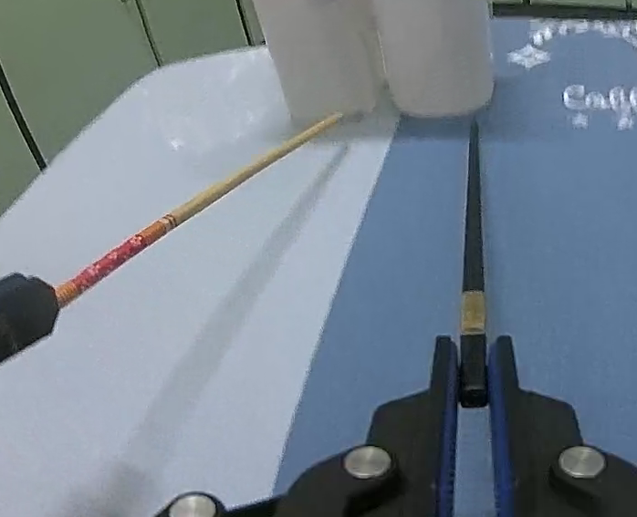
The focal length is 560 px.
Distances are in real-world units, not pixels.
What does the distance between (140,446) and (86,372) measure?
0.203 ft

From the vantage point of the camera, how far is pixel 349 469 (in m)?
0.083

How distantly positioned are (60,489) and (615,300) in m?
0.245

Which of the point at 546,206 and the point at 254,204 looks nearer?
the point at 546,206

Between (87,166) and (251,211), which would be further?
(87,166)

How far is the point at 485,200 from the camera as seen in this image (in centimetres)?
26.5

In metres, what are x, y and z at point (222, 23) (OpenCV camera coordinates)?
(-0.384, -0.822, 1.877)

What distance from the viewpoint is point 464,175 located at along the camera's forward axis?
0.934ft

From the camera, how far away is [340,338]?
227 mm

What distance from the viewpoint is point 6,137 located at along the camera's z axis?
136.7 centimetres

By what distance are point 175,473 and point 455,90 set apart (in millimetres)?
263

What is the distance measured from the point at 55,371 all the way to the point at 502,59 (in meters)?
0.357

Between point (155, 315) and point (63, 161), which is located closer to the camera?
point (155, 315)

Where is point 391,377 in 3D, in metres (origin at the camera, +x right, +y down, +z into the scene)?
(0.026, 0.045, 0.205)

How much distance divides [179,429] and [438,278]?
127mm

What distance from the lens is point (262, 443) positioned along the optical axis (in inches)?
7.87

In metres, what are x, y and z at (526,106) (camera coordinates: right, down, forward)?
(0.127, -0.095, 0.321)

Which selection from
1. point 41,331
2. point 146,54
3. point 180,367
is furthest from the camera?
point 146,54

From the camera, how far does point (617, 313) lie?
0.192 m

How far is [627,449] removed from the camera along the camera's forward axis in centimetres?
15.1

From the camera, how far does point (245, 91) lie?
0.452 meters

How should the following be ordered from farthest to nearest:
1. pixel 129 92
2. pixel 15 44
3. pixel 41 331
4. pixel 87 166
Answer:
pixel 15 44 → pixel 129 92 → pixel 87 166 → pixel 41 331

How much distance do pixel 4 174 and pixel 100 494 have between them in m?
1.467
